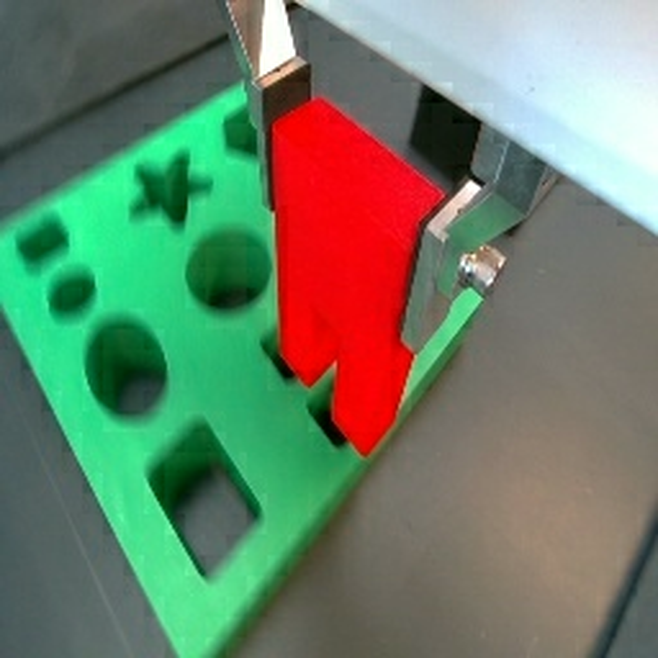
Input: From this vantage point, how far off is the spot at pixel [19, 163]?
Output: 341 mm from the camera.
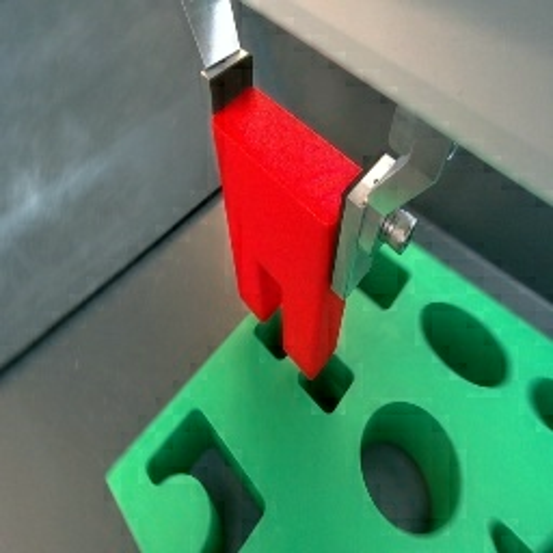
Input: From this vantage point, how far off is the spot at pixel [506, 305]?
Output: 281 mm from the camera.
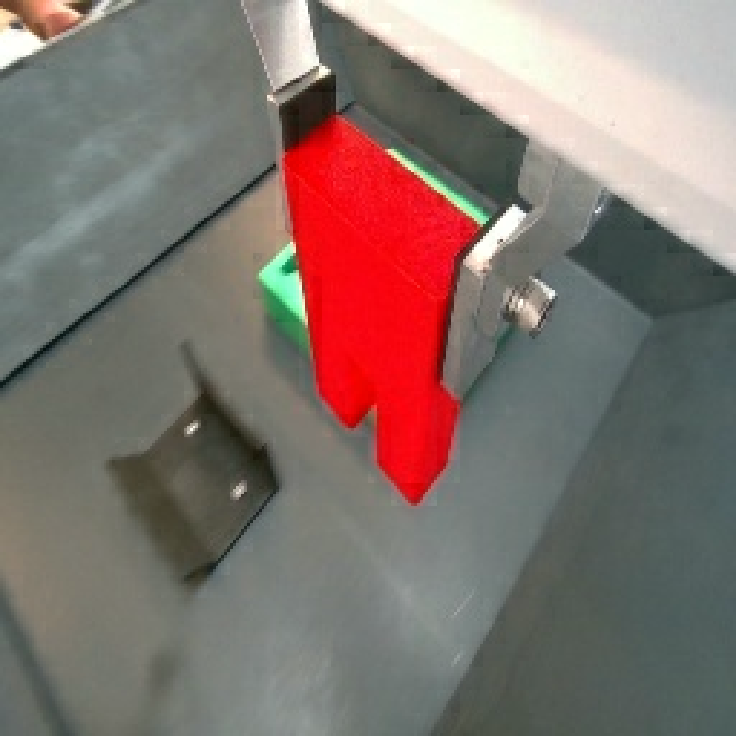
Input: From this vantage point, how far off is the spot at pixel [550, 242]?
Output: 93 mm from the camera.
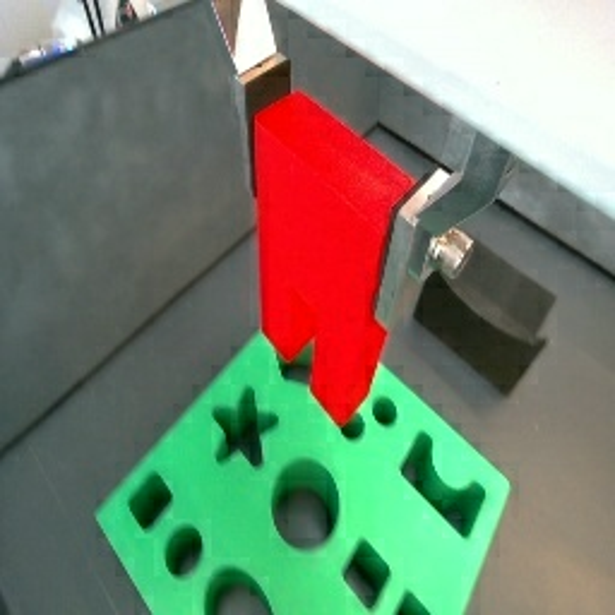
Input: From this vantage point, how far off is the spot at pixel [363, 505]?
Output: 288 mm from the camera.
